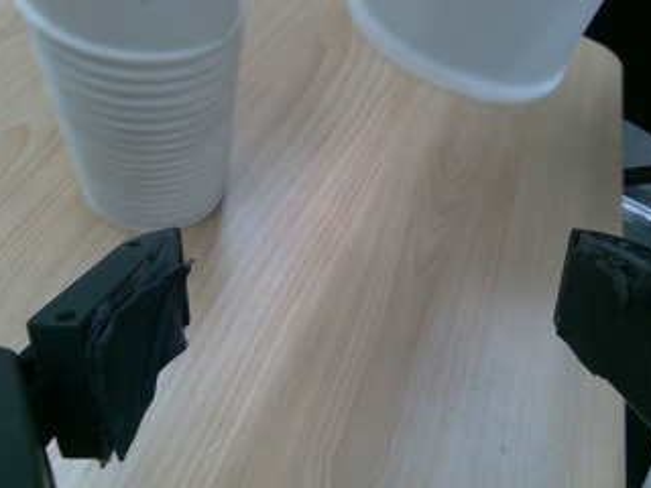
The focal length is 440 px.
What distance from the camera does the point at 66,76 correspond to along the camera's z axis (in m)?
0.14

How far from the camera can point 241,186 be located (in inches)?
9.58

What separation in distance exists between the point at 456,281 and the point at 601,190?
0.522 feet

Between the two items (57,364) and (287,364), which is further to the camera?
(287,364)

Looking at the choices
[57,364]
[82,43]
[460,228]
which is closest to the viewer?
[57,364]

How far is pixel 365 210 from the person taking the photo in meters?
0.26

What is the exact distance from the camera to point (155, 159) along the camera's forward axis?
0.17m

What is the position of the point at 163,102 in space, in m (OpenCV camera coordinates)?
(-0.056, -0.049, 0.152)

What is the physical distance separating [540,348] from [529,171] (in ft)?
0.44

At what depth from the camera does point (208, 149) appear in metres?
0.19

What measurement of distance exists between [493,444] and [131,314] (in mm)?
188

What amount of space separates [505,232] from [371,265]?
0.10 m

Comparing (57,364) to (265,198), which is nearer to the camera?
(57,364)

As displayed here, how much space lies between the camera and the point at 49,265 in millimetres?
196

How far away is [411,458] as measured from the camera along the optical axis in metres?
0.19

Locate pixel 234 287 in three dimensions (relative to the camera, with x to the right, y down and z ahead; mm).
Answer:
(-43, 21, 212)

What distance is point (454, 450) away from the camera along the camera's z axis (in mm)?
197
